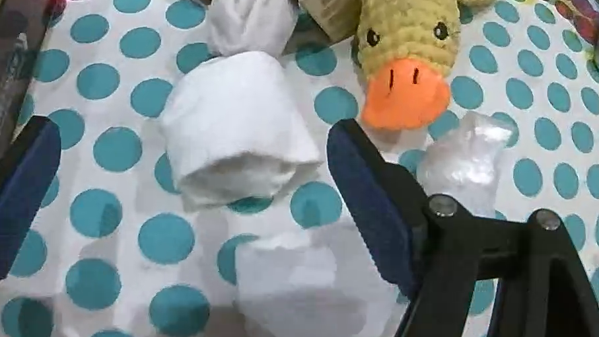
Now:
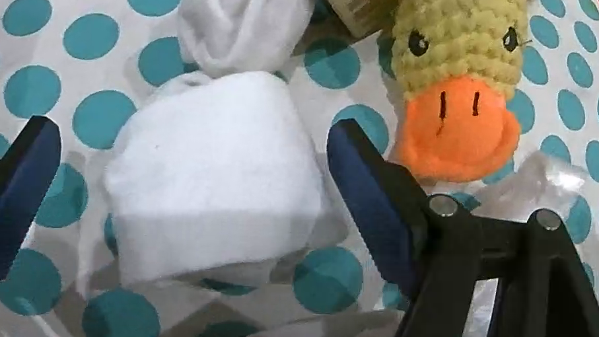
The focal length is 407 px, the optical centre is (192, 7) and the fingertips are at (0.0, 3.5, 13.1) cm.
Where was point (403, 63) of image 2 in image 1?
[364, 53]
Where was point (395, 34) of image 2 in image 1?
[358, 34]
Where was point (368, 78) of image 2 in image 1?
[342, 69]
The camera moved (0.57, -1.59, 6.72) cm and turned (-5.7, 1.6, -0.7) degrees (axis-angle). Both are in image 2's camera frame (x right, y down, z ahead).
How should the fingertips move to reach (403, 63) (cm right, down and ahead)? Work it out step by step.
Match in image 1: (364, 53)
Lens distortion: too large to triangulate
Depth by eye ≈ 13.7 cm
Right of the camera ≈ 7.9 cm
Down from the camera ≈ 2.1 cm
From the fingertips = (right, down, depth) − fingertips = (7.9, 2.1, 13.7) − (0.0, 3.5, 13.1) = (7.9, -1.4, 0.6) cm
Would the fingertips close on that exact spot? no
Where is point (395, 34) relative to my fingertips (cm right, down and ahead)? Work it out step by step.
Match in image 1: (358, 34)
Lens distortion: too large to triangulate
Depth by eye ≈ 14.3 cm
Right of the camera ≈ 7.8 cm
Down from the camera ≈ 1.0 cm
From the fingertips = (right, down, depth) − fingertips = (7.8, 1.0, 14.3) − (0.0, 3.5, 13.1) = (7.8, -2.5, 1.2) cm
Would the fingertips close on that exact spot? no
